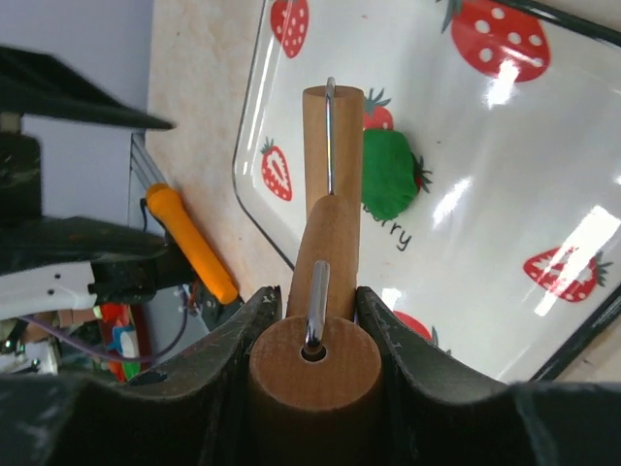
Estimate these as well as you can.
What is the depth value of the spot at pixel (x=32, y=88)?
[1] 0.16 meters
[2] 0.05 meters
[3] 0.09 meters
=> 1
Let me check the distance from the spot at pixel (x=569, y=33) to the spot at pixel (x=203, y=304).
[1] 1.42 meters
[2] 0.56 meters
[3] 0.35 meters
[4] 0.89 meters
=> 2
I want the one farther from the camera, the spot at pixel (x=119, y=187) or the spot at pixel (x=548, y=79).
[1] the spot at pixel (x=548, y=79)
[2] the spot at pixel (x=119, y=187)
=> 2
